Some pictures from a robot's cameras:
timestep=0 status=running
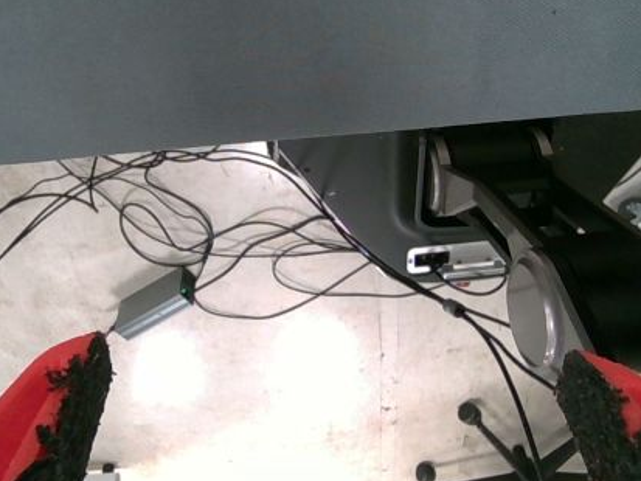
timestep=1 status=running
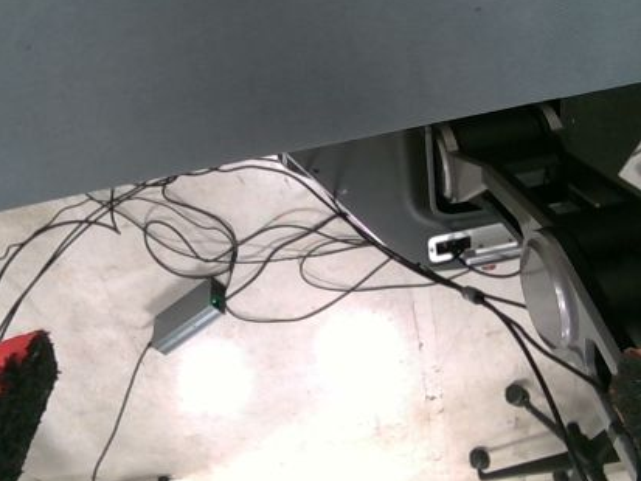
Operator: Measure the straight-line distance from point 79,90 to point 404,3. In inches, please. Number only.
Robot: 4.8
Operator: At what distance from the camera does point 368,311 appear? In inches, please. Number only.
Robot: 62.0
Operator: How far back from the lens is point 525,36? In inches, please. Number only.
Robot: 8.8
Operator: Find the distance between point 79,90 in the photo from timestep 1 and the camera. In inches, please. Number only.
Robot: 8.4
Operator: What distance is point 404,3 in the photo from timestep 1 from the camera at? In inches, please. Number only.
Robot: 8.3
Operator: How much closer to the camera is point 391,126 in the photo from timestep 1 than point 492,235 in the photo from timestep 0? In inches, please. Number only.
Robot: 21.0
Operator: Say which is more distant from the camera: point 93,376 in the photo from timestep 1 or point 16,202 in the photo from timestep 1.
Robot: point 93,376 in the photo from timestep 1
